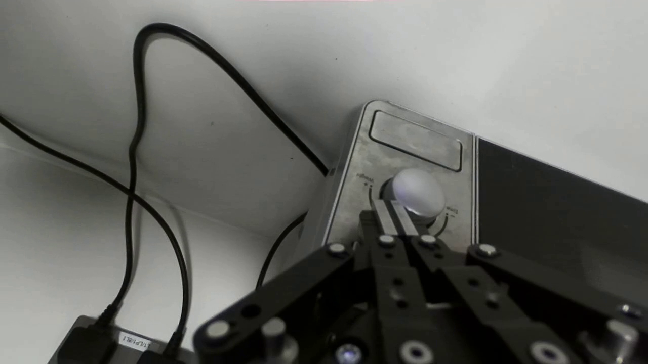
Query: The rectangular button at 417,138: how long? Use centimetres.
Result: 6.1
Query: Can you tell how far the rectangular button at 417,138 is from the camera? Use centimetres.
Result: 21.7
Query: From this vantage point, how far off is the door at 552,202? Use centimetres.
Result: 21.8
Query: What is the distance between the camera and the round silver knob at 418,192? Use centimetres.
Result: 17.9
